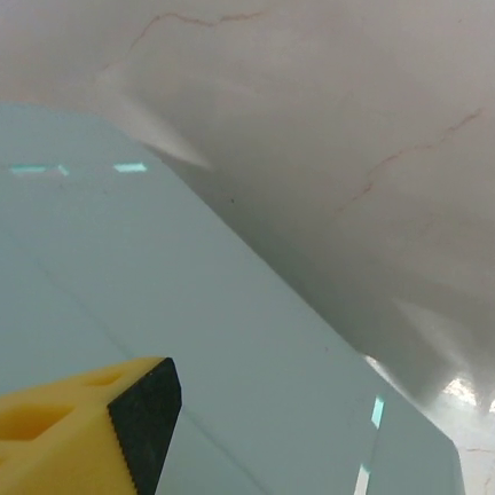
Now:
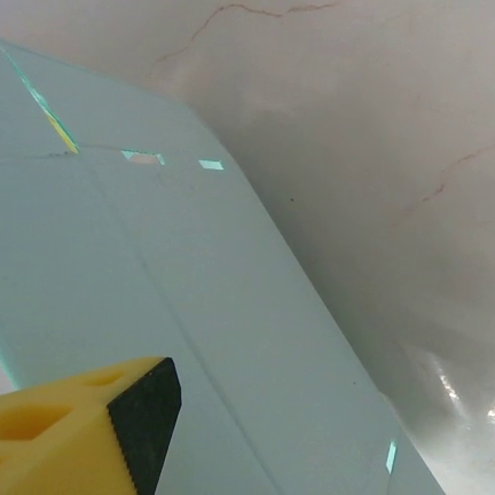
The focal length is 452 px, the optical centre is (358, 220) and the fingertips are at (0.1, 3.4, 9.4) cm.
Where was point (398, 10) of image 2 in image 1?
[320, 20]
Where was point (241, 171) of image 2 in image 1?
[171, 170]
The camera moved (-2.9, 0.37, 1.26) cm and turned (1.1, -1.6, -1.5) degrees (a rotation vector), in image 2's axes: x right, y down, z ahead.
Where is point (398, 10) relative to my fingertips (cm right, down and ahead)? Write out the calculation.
Same point in image 1: (320, 20)
Lens distortion: small
Corrected for the turn = (320, 20) rotated by (-1.1, 1.6, 1.5) degrees = (338, 30)
Parallax in x = 338 − 398 = -60 px
Pixels from centre = 338 − 358 = -20 px
Depth = (focal length × move right − pixels from centre × move ahead) / parallax = (452 × (-2.9) − (-20) × 1.26) / (-60) = (-1310.8 − (-25.2)) / (-60) = -1285.6 / (-60) = 21.4 cm
Right of the camera = (x − centre x) × depth / focal length = (398 − 358) × 21.4 / 452 = 1.9 cm
Down from the camera = (y − centre y) × depth / focal length = (10 − 220) × 21.4 / 452 = -9.9 cm
Offset = (right, down, depth) − fingertips = (1.9, -9.9, 21.4) − (0.1, 3.4, 9.4) = (1.8, -13.3, 12.0) cm
Would the fingertips close on that exact spot? no
